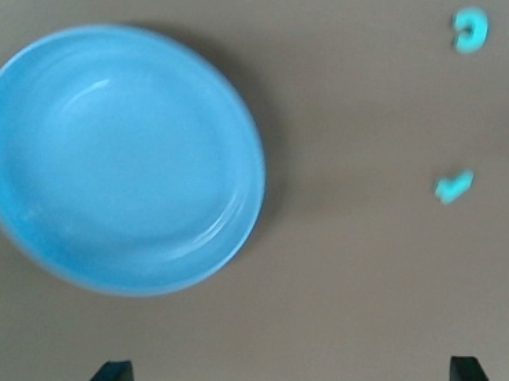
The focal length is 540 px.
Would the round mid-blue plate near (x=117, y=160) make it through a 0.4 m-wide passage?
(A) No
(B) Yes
(B)
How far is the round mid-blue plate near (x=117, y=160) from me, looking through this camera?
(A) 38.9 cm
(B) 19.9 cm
(A)
